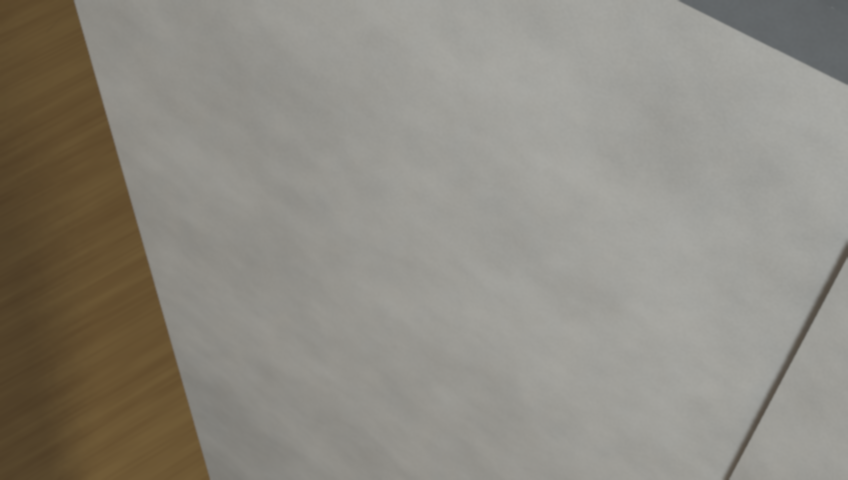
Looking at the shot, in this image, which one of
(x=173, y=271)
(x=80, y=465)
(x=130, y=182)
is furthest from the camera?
(x=80, y=465)

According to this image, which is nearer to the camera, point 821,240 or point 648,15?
point 648,15

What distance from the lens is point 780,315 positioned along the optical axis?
423 mm

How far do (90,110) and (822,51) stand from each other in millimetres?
881

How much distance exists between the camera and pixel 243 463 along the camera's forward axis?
2.807ft

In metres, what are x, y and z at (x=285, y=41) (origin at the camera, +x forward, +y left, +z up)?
(0.465, 0.042, 0.061)

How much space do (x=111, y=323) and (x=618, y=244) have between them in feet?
2.23

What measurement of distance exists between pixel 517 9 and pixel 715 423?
0.17 meters

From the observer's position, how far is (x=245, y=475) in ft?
2.86

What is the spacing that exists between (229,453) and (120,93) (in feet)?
1.11

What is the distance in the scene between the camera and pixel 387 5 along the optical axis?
418mm

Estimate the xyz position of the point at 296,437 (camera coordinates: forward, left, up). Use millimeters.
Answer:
(762, 64, -99)

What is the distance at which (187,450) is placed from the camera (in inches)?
40.00

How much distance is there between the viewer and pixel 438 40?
416 mm

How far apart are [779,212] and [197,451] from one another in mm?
690

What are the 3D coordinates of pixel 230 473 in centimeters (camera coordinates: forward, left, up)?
(88.8, 11.3, -13.6)

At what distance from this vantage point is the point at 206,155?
563 mm

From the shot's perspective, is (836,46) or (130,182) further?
(130,182)

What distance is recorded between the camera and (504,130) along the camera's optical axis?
43.2cm

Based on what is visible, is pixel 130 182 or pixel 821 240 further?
pixel 130 182

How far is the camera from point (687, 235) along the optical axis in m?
0.42

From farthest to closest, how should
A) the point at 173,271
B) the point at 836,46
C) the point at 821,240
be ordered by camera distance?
the point at 173,271, the point at 821,240, the point at 836,46

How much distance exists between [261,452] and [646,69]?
493 millimetres
